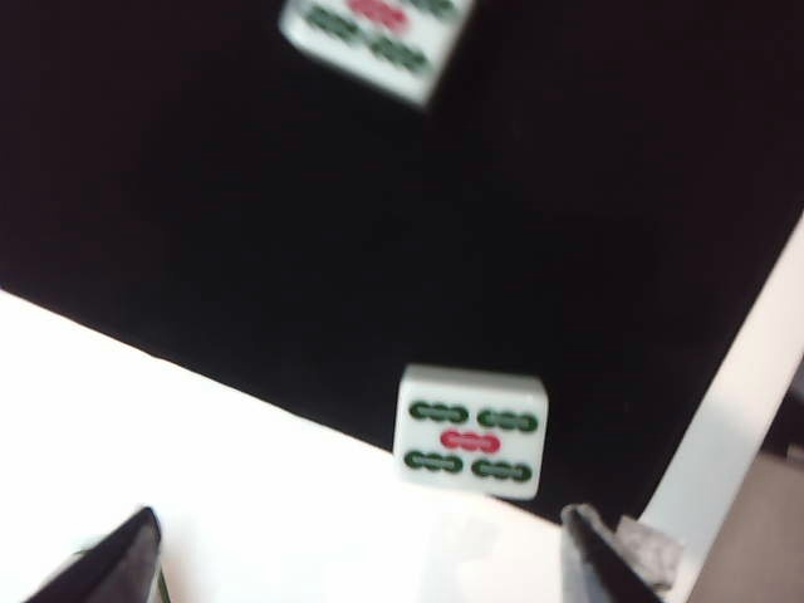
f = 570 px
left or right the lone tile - right
